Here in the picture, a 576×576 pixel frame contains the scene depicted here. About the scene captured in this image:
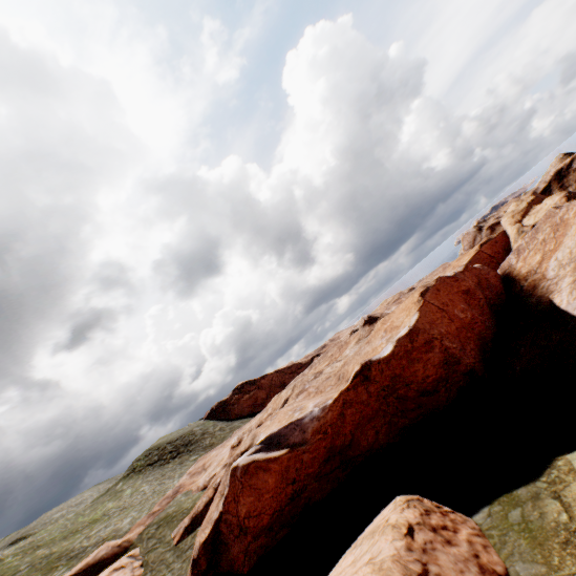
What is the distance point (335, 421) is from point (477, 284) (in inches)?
950

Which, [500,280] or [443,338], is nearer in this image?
[443,338]

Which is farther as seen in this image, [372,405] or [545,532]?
[372,405]

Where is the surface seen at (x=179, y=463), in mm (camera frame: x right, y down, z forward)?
(-16543, 27172, 50537)

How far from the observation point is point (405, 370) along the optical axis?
24.2 metres

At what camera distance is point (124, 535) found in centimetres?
3186

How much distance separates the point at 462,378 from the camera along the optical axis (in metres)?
26.4

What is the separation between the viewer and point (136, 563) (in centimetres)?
2533

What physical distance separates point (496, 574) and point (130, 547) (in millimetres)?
30284

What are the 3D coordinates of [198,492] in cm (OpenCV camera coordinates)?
(-908, 2108, 3343)

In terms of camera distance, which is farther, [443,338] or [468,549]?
[443,338]

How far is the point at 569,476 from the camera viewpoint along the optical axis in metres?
14.3

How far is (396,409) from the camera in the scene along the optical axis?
24752mm

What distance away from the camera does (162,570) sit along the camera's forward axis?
77.5 ft

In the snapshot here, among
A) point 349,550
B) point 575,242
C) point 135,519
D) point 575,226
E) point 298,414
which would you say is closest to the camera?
point 349,550

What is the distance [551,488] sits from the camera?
14.2 metres

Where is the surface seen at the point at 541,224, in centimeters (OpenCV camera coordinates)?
(2852, -697, 3748)

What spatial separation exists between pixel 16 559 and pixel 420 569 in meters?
53.0

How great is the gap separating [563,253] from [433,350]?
60.8 ft

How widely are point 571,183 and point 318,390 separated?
56.0 meters

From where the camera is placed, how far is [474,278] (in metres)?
36.1

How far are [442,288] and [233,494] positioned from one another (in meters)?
23.3

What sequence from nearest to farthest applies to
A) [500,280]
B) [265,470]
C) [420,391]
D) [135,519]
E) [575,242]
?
[265,470] < [420,391] < [575,242] < [135,519] < [500,280]
